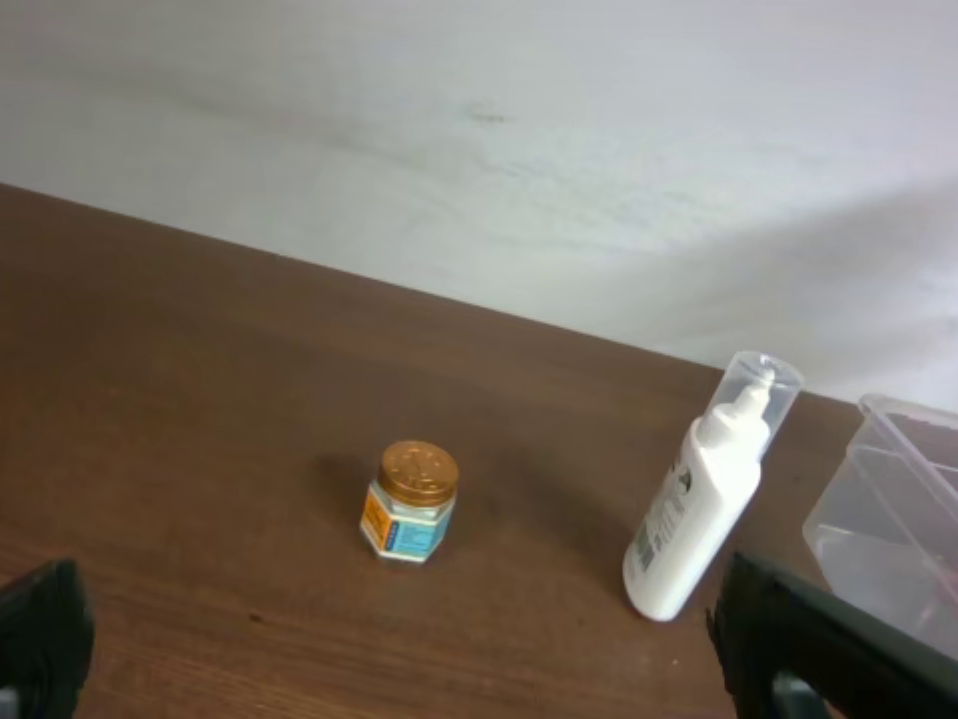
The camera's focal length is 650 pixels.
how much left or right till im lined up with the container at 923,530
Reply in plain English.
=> Centering the tool tip on the container at 923,530 calls for a sideways translation of 24.8 cm right.
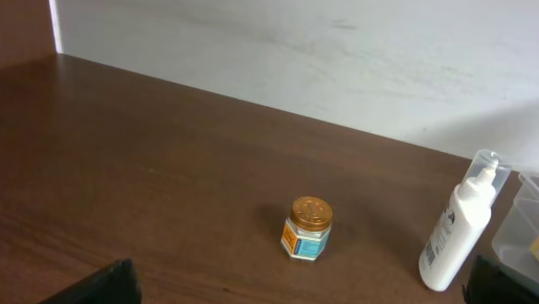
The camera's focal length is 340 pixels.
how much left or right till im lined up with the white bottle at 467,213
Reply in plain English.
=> Centering the tool tip on the white bottle at 467,213 calls for a sideways translation of 13.3 cm right.
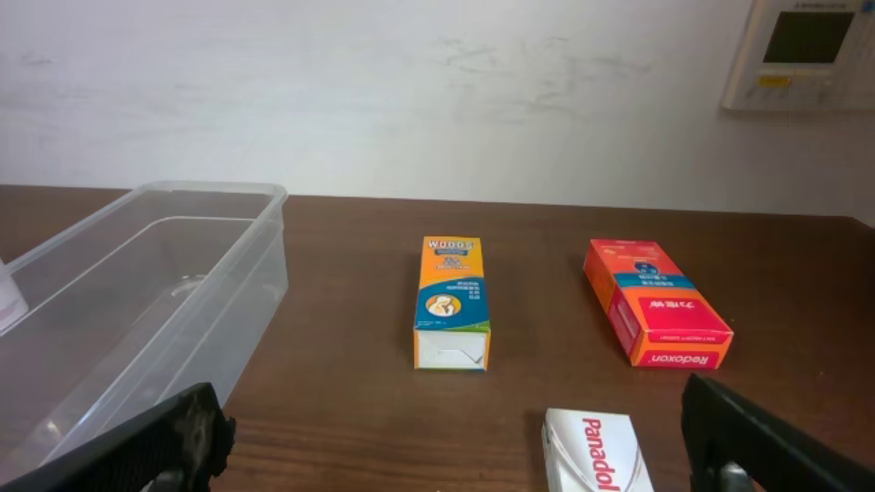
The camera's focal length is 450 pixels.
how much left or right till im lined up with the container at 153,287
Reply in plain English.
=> Centering the tool tip on the container at 153,287 calls for a sideways translation of 25.8 cm left.
